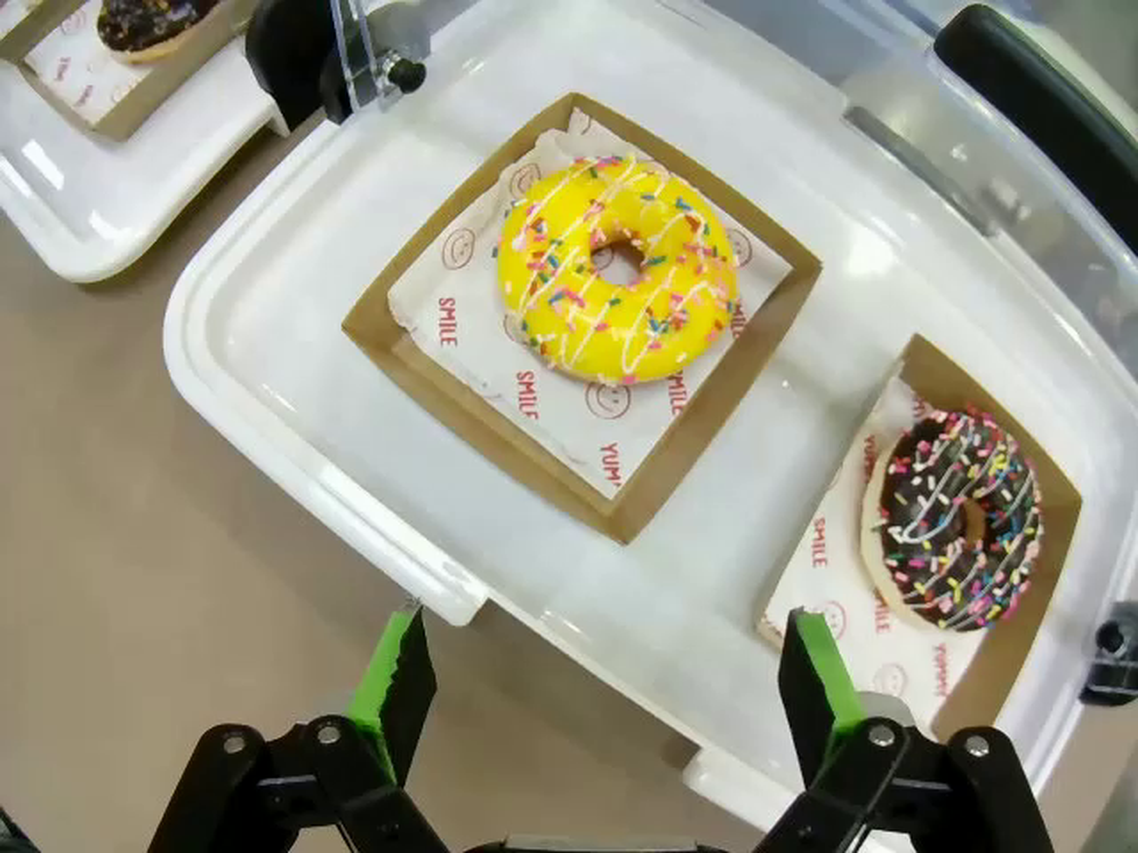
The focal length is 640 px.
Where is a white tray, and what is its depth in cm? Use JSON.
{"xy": [653, 613], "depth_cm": 23.9}
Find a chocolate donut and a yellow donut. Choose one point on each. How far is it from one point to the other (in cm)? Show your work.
Chocolate donut: pixel (950, 510), depth: about 21.7 cm
Yellow donut: pixel (598, 329), depth: about 22.1 cm
Gap in the image plane: about 15.2 cm
Depth gap = 22.1 - 21.7 = 0.4 cm
Total distance = sqrt(gap in the image plane^2 + depth gap^2) = sqrt(15.2^2 + 0.4^2) = 15.2 cm
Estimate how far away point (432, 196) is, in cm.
25.7
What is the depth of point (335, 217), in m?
0.247
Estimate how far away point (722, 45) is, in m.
0.286
